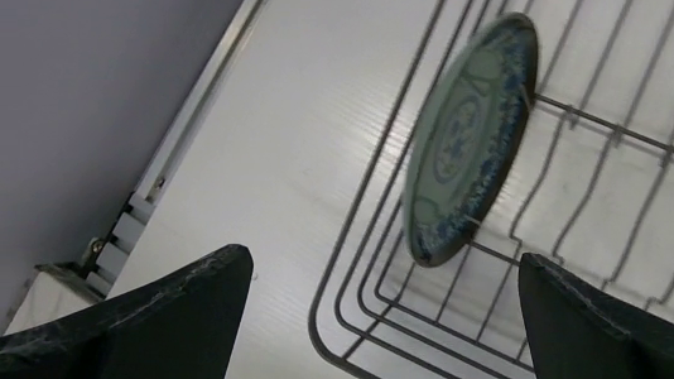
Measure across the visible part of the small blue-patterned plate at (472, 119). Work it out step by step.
Real size ≈ 14.3 cm
Opposite edges: (418, 263), (513, 13)
Apparent size = √((513 − 418)² + (263 − 13)²) = 267 px
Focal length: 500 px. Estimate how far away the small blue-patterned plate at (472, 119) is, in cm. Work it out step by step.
Distance = focal length × real size / apparent size = 500 × 14.3 / 267 = 26.8 cm
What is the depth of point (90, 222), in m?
0.409
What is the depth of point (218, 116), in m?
0.388
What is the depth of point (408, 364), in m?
0.364
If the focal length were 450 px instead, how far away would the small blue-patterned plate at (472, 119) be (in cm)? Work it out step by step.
Distance = focal length × real size / apparent size = 450 × 14.3 / 267 = 24.1 cm
